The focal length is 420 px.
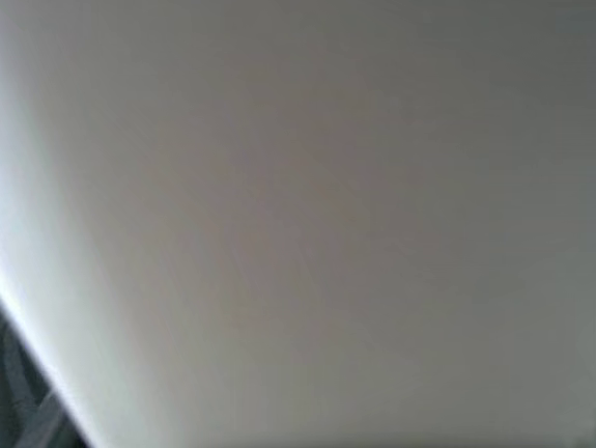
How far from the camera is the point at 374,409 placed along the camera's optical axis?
4.8cm

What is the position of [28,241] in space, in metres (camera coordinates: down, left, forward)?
(0.002, 0.029, 0.045)

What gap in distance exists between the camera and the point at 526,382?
44 mm

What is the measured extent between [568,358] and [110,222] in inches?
1.89

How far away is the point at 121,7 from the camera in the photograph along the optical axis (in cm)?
3.4

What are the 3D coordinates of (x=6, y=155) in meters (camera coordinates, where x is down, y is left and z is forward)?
(-0.007, 0.029, 0.040)

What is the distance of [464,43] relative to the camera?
3.2 cm

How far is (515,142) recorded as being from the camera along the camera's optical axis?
3.5cm

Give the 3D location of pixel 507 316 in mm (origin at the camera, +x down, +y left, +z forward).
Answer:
(9, -21, 42)

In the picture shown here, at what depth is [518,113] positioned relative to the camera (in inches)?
1.34

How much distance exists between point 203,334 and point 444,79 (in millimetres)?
35

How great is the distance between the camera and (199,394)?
0.160 feet

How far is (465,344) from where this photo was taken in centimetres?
4.4

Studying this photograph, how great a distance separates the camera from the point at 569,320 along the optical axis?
0.133ft

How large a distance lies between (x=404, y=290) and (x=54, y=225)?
1.44 inches

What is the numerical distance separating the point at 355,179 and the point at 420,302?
15 mm

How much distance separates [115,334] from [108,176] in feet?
0.06
